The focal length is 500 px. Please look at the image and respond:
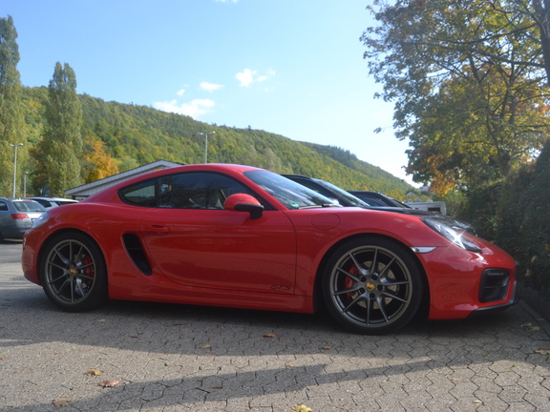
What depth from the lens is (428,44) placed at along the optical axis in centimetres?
1547

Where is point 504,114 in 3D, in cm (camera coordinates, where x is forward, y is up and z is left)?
(1984, 362, -912)

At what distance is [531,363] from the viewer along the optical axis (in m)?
3.14

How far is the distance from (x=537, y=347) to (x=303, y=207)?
1986 millimetres

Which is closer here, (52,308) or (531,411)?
(531,411)

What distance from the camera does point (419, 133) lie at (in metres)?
20.7

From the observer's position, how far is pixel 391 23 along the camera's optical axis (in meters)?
16.2

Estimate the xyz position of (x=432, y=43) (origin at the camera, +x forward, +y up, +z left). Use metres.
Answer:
(15.44, 5.04, -4.86)

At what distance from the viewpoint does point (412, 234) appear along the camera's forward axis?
3721 millimetres

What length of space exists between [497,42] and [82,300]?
16064 mm

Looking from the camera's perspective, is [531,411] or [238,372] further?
[238,372]

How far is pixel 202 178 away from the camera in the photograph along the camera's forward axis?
4.46 meters

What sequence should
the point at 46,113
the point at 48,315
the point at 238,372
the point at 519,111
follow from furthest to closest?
the point at 46,113
the point at 519,111
the point at 48,315
the point at 238,372

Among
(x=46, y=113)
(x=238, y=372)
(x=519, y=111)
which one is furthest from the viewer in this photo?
(x=46, y=113)

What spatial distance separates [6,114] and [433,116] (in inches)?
1893

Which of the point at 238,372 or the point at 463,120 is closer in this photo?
the point at 238,372

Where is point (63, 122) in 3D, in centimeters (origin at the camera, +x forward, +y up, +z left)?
(6189, 1042, 2638)

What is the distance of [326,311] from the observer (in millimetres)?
4488

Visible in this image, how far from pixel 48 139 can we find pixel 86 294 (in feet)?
209

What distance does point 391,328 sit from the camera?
373 centimetres

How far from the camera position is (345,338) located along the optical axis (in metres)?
3.73

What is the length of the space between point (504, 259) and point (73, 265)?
3.77m

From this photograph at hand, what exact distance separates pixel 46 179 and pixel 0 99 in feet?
51.4
